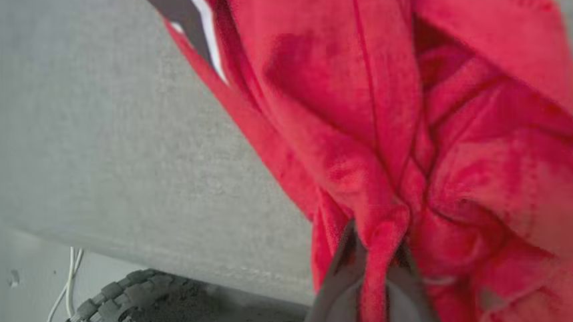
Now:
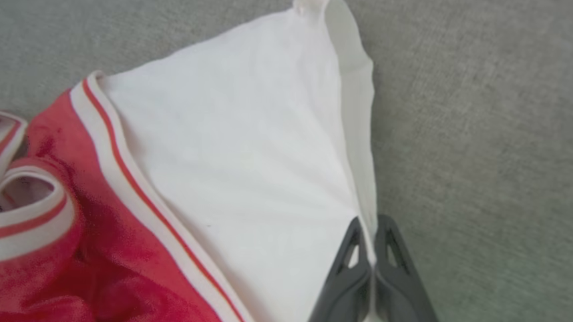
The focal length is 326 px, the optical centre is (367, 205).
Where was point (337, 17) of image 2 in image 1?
out of view
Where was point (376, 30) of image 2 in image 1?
out of view
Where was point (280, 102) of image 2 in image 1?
out of view
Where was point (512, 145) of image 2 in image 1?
out of view
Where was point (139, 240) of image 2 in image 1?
out of view
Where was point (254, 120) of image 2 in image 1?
out of view
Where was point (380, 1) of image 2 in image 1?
out of view
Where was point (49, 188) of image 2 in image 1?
out of view
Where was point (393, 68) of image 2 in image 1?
out of view
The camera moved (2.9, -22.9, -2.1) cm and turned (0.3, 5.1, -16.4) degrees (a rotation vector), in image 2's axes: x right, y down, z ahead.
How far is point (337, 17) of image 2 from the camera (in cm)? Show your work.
Match in image 1: out of view, so can't triangulate
Depth ≈ 12.5 cm
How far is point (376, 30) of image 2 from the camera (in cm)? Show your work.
Match in image 1: out of view, so can't triangulate
Depth ≈ 13.1 cm
